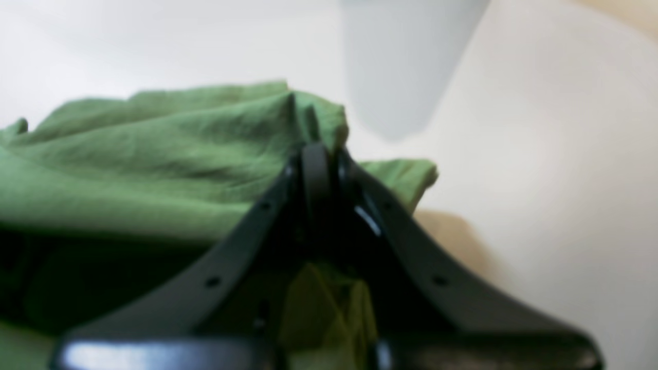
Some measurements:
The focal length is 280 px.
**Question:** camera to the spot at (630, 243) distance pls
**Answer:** 21.7 cm

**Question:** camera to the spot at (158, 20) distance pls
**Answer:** 24.6 cm

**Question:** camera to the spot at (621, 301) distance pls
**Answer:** 19.7 cm

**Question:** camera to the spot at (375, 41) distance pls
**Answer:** 26.7 cm

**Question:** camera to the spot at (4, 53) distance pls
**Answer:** 21.5 cm

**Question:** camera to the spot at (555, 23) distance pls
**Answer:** 31.1 cm

